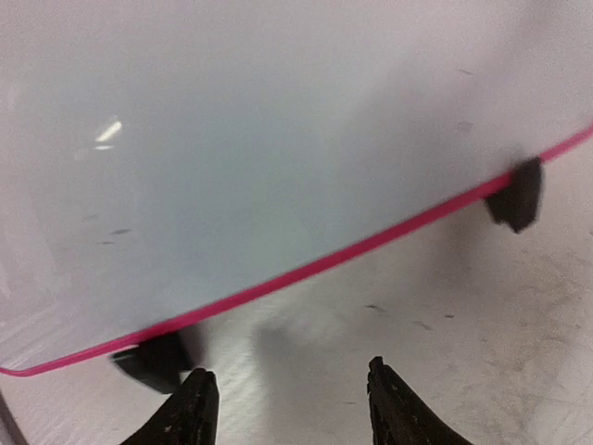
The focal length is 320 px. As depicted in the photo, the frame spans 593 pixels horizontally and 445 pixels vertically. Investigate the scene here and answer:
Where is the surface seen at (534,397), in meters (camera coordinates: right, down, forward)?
(0.114, 0.081, 0.102)

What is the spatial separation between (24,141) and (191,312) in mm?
202

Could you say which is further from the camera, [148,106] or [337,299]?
[148,106]

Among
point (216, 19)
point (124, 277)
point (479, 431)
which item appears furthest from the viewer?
point (216, 19)

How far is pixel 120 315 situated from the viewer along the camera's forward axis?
0.469ft

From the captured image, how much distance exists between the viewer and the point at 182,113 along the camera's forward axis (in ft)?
0.53

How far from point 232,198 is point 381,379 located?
9.9 cm

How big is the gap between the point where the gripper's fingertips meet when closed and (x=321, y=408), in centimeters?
3.9

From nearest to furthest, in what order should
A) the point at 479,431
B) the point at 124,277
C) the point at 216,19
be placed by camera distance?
the point at 479,431 < the point at 124,277 < the point at 216,19

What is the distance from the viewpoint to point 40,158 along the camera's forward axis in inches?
6.98

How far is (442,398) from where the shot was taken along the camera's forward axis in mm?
112

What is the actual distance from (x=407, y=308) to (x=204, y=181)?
108 millimetres

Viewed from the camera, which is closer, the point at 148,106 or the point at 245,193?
the point at 245,193

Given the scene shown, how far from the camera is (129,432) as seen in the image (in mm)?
130

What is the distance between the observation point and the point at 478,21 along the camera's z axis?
143mm

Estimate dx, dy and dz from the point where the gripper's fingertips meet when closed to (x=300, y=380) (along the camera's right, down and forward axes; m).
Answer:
(0.002, 0.015, 0.030)

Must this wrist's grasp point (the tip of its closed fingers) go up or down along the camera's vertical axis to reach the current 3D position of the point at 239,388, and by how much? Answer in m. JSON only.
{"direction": "down", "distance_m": 0.022}

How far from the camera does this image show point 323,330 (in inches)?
4.98

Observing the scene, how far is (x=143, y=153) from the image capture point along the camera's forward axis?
159mm

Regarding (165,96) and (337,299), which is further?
(165,96)

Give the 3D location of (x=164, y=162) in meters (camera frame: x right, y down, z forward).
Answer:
(-0.065, -0.031, 0.155)

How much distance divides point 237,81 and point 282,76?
2.4 centimetres

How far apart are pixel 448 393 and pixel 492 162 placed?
10.6 centimetres

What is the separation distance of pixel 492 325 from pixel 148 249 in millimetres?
163

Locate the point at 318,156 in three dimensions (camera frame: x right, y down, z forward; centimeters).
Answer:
(1.3, -3.0, 14.2)

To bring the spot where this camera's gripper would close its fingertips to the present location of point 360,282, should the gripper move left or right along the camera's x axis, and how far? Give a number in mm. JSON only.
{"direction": "right", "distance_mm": 27}

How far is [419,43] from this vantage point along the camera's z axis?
146 millimetres
